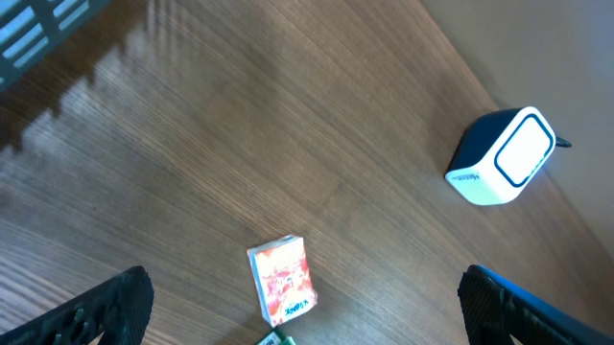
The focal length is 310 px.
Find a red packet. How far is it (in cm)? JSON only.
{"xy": [278, 259], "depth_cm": 29.2}
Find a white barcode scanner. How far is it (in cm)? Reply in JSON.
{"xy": [508, 142], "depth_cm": 39.1}
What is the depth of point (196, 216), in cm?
28.9
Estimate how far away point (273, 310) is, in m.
0.29
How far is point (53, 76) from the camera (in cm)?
24.4
